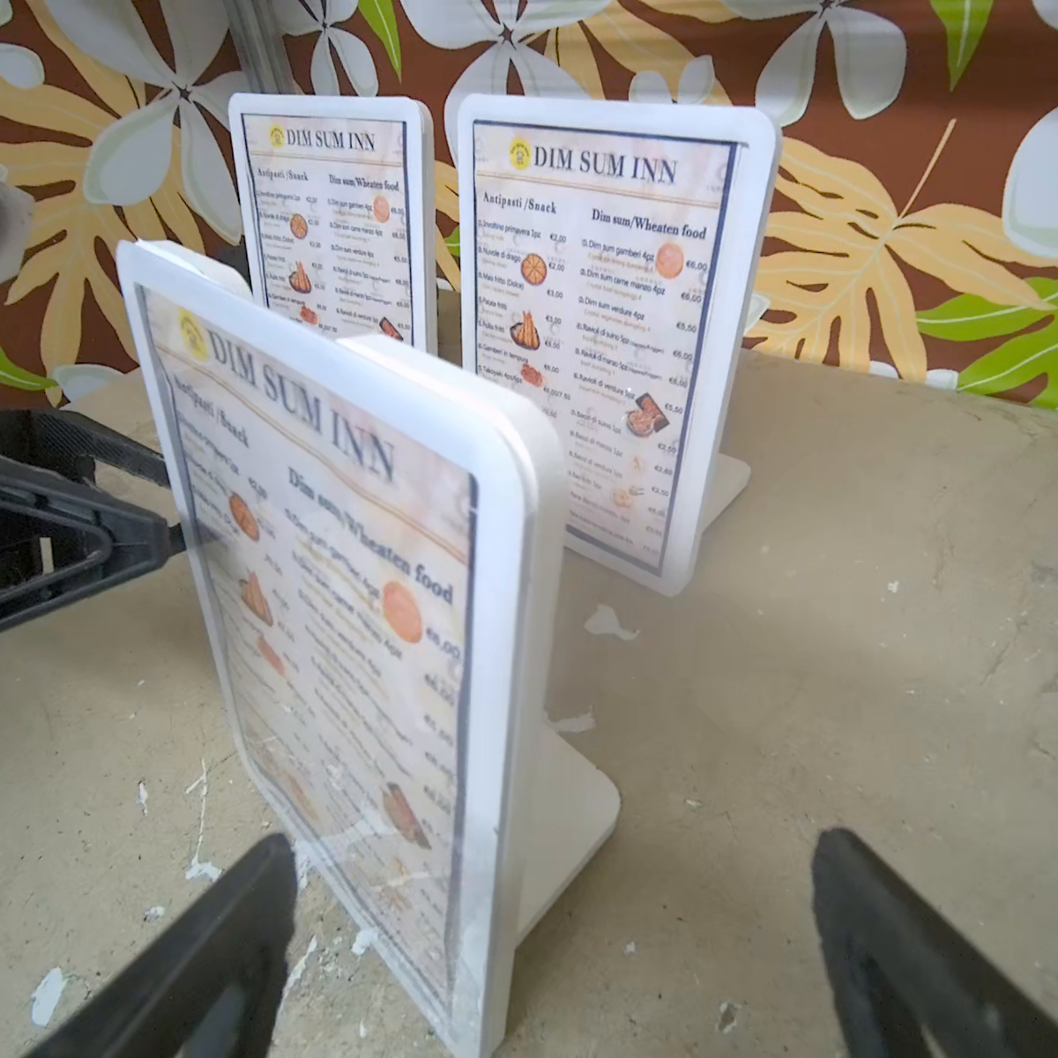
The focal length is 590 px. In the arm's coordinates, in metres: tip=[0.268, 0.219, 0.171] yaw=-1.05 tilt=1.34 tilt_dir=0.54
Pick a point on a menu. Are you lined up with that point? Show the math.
Menu: pixel (599, 211)
Spot straight below the gripper: below the image
Offset right in the image ≈ 0.022 m
Offset up in the image ≈ 0.263 m
Image right, in the arm's axes = (cos(yaw), sin(yaw)) = (cos(-1.05), sin(-1.05)) = (0.498, -0.867)
Image up, in the arm's axes = (-sin(yaw), cos(yaw)) = (0.867, 0.498)
Move = offset right * image right + offset up * image up = 0.022 * (0.498, -0.867) + 0.263 * (0.867, 0.498) = (0.239, 0.112) m
New position = tip + move = (0.268, 0.219) + (0.239, 0.112) = (0.507, 0.331) m
Distance to move = sqrt(0.239^2 + 0.112^2) = 0.264 m
Lined up (within 0.02 m)? 0.264 >= 0.02, so no
